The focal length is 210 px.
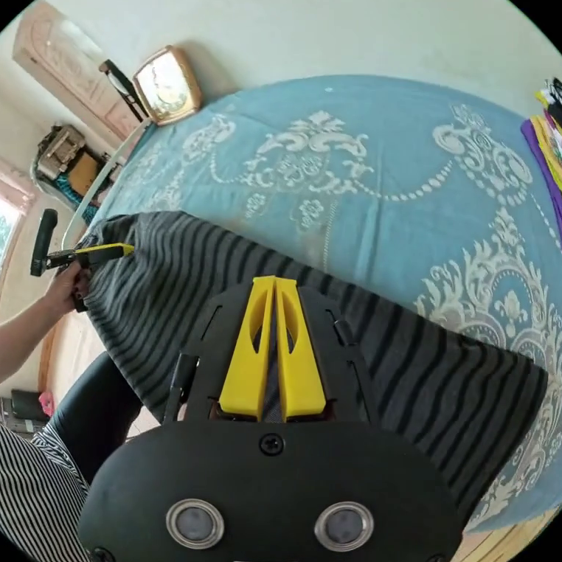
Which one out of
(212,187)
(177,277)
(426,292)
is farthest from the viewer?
(212,187)

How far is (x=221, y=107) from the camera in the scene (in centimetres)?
70.1

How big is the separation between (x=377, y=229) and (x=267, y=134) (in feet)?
1.414

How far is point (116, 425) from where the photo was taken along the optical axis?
1.163 ft

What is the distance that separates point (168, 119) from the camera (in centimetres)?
86.5

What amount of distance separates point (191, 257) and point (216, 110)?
0.790 meters

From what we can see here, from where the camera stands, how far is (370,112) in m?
0.418

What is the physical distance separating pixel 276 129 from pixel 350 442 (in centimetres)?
66.1

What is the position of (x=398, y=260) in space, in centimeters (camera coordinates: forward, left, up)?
(28.8, -18.1, 3.2)

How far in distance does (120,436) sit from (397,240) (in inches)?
31.34

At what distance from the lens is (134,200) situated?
671mm

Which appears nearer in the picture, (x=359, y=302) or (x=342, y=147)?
(x=359, y=302)

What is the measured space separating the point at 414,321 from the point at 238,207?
1.308 feet

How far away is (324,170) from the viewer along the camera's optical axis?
1.303ft

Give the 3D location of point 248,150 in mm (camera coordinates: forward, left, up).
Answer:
(507, 86, 365)

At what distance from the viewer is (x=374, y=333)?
0.789 ft

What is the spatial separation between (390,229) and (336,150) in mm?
237

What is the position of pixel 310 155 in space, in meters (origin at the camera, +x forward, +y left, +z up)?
(0.426, -0.069, 0.288)

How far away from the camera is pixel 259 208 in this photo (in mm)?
414

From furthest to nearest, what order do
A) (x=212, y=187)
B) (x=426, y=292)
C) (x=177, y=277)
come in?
(x=212, y=187) > (x=177, y=277) > (x=426, y=292)

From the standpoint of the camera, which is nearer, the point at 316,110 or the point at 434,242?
the point at 434,242

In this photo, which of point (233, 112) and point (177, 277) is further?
point (233, 112)

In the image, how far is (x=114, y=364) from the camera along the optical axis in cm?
40.6
